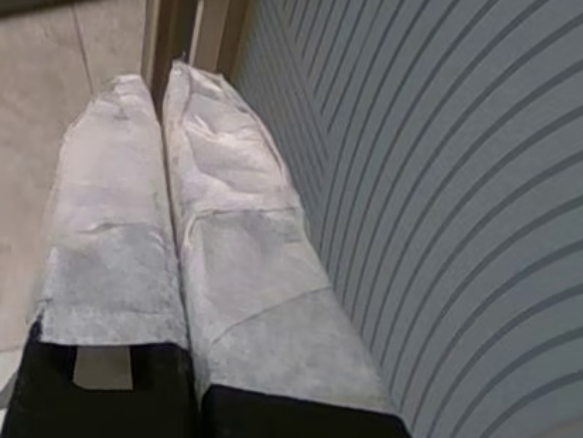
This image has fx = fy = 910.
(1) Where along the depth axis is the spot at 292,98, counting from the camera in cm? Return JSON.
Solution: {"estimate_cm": 51.0}
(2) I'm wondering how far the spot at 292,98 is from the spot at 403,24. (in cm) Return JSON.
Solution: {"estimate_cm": 14.5}
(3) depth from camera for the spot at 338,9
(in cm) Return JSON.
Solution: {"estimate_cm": 43.1}
